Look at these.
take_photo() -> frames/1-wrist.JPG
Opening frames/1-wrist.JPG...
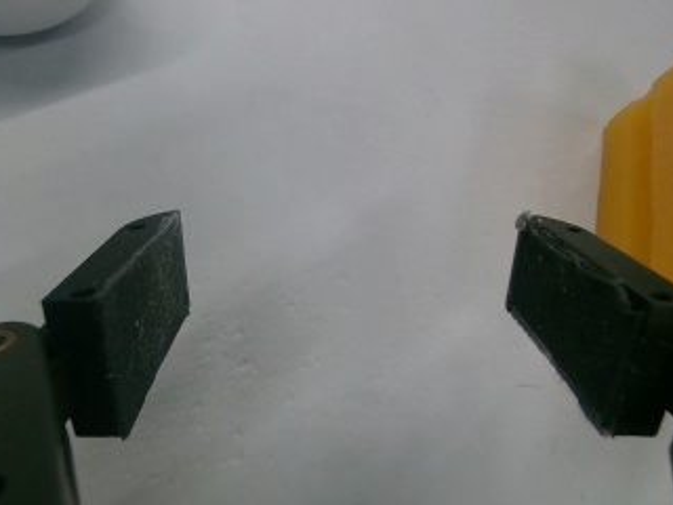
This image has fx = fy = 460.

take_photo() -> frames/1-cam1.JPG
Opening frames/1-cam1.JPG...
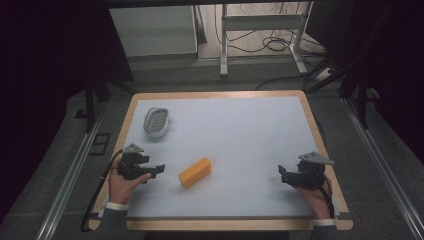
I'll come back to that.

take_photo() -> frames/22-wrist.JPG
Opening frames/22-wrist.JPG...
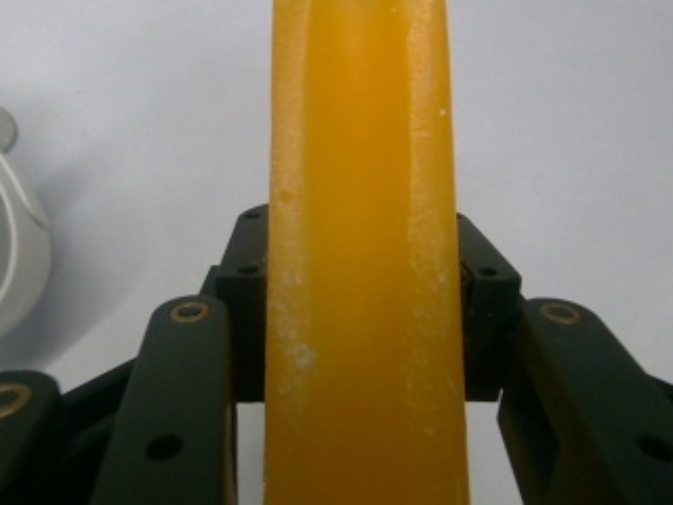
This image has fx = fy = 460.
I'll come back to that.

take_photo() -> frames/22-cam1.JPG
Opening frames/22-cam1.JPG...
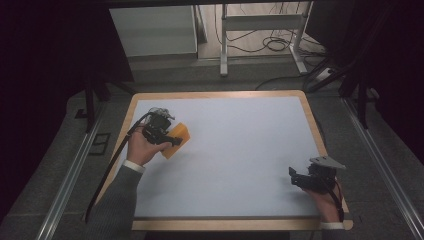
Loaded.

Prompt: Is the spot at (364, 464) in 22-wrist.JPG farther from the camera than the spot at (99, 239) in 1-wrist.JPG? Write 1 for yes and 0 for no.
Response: 0

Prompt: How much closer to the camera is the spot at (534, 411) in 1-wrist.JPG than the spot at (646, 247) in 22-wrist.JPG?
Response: 8.7 cm

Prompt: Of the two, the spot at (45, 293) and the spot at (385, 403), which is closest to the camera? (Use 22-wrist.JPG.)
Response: the spot at (385, 403)

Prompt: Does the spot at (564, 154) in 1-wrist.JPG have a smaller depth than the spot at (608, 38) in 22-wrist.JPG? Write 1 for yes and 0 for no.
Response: 1

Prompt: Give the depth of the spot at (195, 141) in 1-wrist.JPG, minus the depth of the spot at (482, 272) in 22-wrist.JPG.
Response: 7.3 cm

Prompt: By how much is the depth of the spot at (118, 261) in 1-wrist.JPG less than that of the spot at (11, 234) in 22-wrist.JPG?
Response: 7.3 cm

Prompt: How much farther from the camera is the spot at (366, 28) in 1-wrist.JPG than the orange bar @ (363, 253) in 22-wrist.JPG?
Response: 12.6 cm

